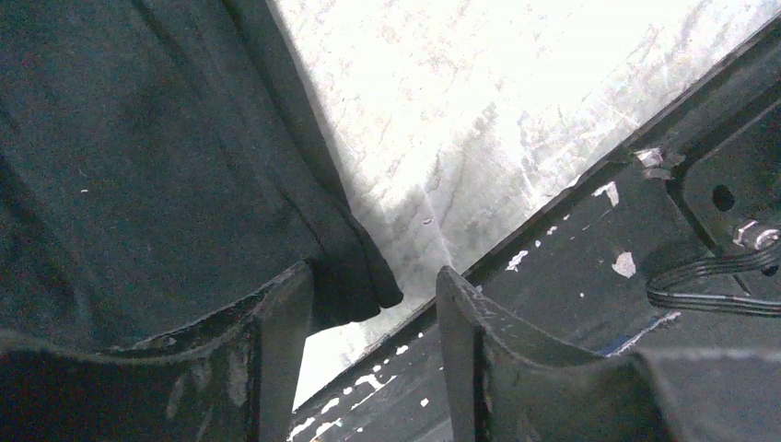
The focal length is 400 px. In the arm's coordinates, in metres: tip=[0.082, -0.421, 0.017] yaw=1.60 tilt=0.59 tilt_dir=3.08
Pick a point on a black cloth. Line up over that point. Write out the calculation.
Black cloth: pixel (171, 192)
Spot straight below the gripper: (373, 270)
Offset right in the picture ≈ -0.071 m
Offset up in the picture ≈ 0.030 m
Picture right, in the arm's axes = (cos(yaw), sin(yaw)) = (cos(1.60), sin(1.60)) = (-0.029, 1.000)
Picture up, in the arm's axes = (-sin(yaw), cos(yaw)) = (-1.000, -0.029)
Move = offset right * picture right + offset up * picture up = -0.071 * (-0.029, 1.000) + 0.030 * (-1.000, -0.029) = (-0.028, -0.072) m
Goal = tip + move = (0.082, -0.421) + (-0.028, -0.072) = (0.054, -0.493) m
Length of the move = sqrt((-0.028)^2 + (-0.072)^2) = 0.077 m
Already lined up (within 0.02 m)? 0.077 >= 0.02, so no
